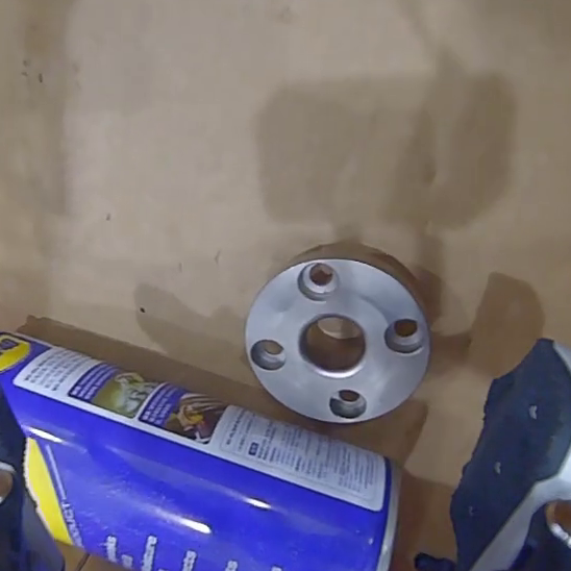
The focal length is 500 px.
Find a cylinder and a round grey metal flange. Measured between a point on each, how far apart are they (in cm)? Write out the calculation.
Cylinder: pixel (258, 516), depth: about 14.2 cm
Round grey metal flange: pixel (338, 341), depth: about 15.0 cm
Difference in the image plane: about 5.5 cm
Depth difference = 15.0 - 14.2 = 0.8 cm
Total distance = sqrt(difference in the image plane^2 + depth difference^2) = sqrt(5.5^2 + 0.8^2) = 5.6 cm
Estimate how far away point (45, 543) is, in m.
0.09
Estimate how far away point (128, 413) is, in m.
0.16
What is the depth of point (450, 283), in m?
0.15
